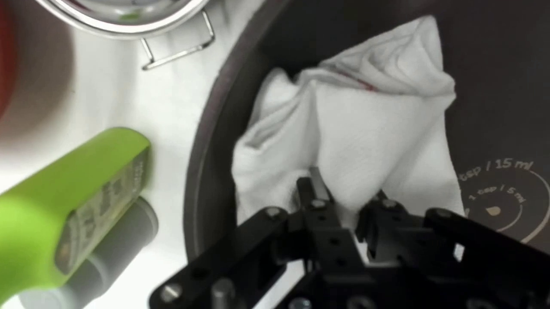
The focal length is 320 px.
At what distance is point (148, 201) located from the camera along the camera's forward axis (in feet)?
0.677

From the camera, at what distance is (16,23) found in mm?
172

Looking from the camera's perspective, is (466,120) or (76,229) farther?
(466,120)

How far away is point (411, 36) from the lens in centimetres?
14.8

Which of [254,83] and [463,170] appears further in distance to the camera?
[463,170]

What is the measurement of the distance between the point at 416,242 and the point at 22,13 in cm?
22.0

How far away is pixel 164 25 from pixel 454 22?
0.429 ft

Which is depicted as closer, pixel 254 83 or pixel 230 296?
pixel 230 296

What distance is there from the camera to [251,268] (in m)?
0.098

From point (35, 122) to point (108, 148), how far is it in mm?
69

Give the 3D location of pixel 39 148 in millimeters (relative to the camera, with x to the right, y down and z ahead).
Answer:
(-150, -4, 200)

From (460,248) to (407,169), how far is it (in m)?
0.052

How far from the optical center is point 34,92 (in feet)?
0.613

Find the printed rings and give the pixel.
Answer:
(494, 210)

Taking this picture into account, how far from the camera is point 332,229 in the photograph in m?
0.104

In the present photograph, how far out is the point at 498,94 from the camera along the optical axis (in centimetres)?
15.6

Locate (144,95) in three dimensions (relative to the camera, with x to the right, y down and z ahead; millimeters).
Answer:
(-75, -34, 180)

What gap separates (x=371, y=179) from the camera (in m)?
0.141
